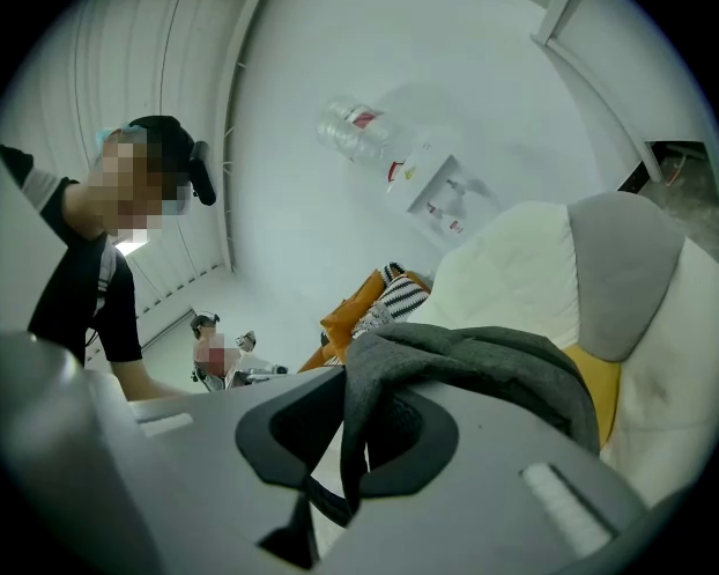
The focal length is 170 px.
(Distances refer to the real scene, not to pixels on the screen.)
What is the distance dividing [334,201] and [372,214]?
295 millimetres

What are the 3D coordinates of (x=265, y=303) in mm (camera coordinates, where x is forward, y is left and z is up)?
(2787, 1631, -291)

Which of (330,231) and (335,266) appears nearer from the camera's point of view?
(330,231)

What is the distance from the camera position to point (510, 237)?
1.128ft

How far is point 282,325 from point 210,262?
66.44 inches

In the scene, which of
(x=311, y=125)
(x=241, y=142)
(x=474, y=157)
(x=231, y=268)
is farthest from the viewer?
(x=231, y=268)

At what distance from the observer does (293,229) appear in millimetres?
1442

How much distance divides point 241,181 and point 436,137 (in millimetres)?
1963

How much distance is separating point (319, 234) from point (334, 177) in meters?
0.460

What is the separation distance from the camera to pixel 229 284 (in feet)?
8.791

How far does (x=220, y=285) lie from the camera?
8.474ft

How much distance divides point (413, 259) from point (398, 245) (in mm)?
125

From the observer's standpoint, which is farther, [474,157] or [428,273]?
[428,273]

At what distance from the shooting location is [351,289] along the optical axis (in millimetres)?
1459

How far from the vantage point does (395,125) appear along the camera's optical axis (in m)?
0.494

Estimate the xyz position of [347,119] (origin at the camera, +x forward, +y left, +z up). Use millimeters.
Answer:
(512, 43, 652)

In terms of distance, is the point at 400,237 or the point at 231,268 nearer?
the point at 400,237

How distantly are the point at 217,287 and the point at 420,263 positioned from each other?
3237mm

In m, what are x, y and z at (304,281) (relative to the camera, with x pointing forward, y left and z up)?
(1.759, 0.572, 0.059)

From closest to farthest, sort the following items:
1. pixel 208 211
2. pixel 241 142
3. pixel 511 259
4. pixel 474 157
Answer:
pixel 511 259
pixel 474 157
pixel 241 142
pixel 208 211

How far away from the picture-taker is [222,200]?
5.468 ft

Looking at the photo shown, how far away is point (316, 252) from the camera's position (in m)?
1.444

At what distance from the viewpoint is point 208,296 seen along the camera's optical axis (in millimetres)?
2393
